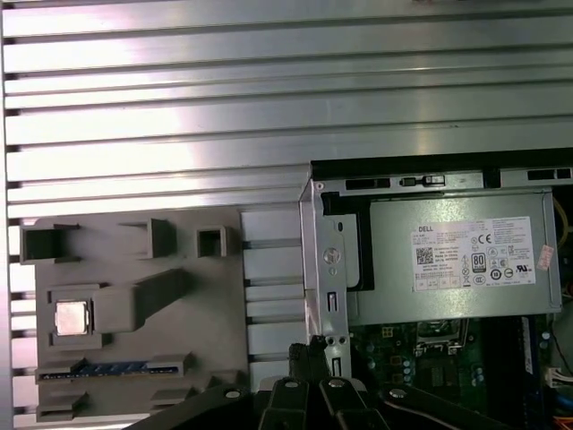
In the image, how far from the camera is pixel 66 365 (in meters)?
0.350

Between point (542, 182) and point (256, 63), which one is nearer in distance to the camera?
point (542, 182)

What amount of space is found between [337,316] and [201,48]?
32.8 centimetres

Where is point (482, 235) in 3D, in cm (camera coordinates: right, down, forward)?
(12.4, 1.0, 22.2)

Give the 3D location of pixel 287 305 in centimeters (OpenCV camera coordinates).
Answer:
(0.3, 9.1, 37.7)

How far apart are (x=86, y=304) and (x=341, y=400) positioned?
1.113 ft

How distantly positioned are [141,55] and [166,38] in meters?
0.033

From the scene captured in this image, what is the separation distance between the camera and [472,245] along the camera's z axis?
0.222 metres

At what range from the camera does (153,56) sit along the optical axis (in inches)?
15.27

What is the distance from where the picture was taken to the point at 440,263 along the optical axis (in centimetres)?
22.1

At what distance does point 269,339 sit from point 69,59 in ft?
1.237

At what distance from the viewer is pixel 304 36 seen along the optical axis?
0.388 metres

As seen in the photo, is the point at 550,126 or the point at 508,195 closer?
the point at 508,195

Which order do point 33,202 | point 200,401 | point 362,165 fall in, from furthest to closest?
point 33,202
point 362,165
point 200,401

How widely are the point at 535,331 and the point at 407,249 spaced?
21.4cm

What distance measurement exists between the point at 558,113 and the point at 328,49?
10.37 inches

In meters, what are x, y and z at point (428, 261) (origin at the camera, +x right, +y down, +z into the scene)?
(0.090, 0.026, 0.221)

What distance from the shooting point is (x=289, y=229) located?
0.380 metres

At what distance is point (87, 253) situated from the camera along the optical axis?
374 mm

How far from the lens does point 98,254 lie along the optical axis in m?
0.373

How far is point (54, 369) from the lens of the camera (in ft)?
1.129

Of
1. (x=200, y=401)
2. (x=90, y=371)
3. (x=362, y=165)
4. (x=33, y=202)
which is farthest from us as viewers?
(x=33, y=202)

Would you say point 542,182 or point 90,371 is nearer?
point 542,182
